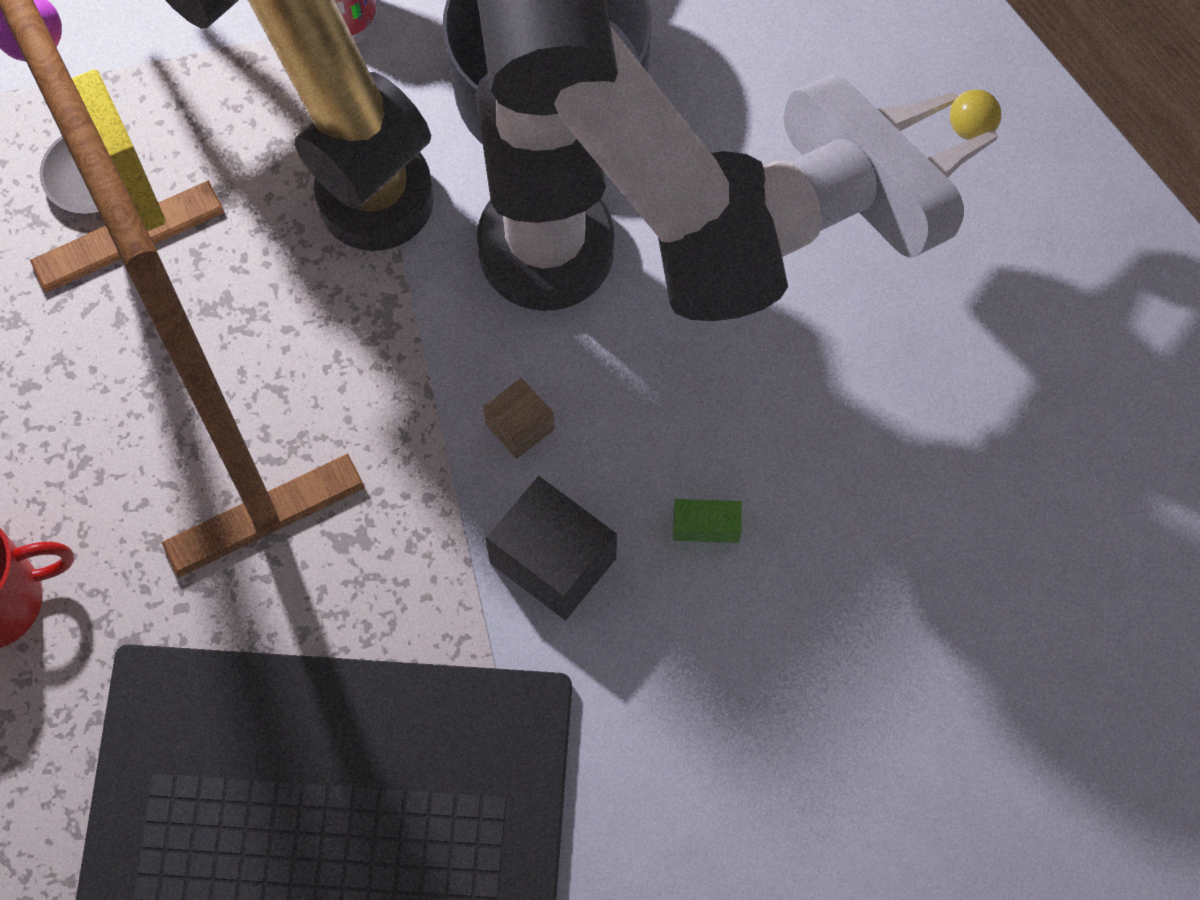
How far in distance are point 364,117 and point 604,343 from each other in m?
0.27

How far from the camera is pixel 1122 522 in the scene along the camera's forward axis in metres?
1.58

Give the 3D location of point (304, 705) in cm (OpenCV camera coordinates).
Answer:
(-22.2, 19.2, 151.1)

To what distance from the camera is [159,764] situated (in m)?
1.50

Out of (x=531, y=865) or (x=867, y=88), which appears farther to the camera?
(x=867, y=88)

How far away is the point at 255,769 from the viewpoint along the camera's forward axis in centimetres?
149.4

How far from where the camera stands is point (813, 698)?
1.53 metres

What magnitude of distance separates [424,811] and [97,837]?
240 mm

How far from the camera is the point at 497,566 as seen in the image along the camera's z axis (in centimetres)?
155.5

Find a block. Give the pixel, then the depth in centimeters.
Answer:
(707, 520), 155.1 centimeters

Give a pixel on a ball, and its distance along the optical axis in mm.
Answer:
(975,114), 1534 mm

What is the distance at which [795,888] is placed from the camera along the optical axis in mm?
1475

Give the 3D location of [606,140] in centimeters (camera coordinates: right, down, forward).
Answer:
(0.4, -21.0, 136.3)

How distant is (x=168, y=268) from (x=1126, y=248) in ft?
2.60

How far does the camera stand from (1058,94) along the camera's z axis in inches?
67.54

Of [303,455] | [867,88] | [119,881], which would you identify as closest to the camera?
[119,881]

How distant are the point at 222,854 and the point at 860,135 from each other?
706 millimetres

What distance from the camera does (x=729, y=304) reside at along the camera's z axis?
1.44 metres
